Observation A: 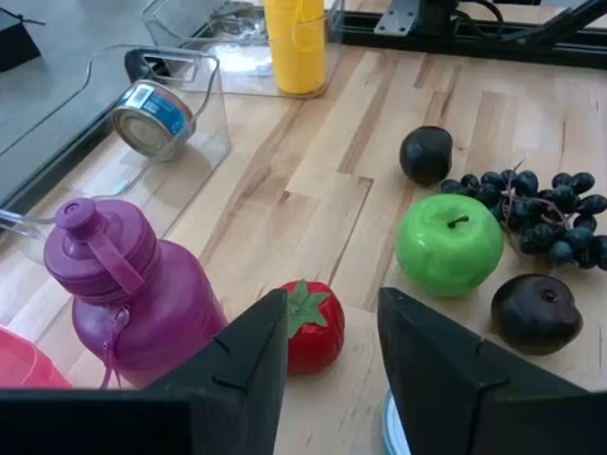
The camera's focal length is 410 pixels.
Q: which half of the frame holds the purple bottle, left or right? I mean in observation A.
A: Left.
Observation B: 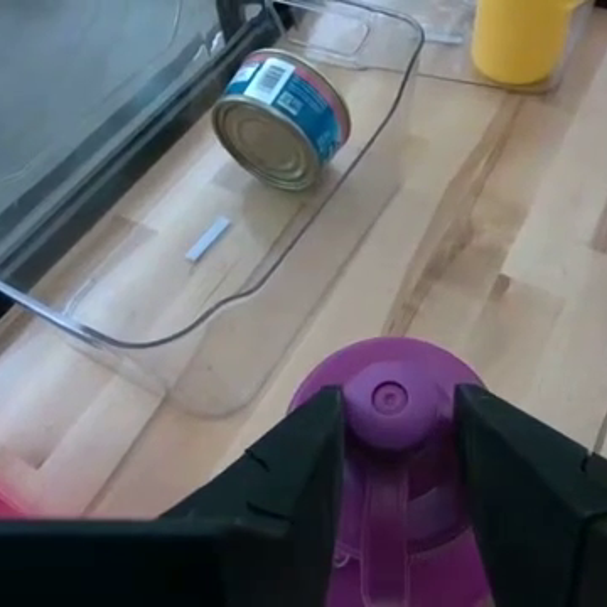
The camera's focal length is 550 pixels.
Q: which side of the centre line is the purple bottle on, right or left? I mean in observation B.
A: Right.
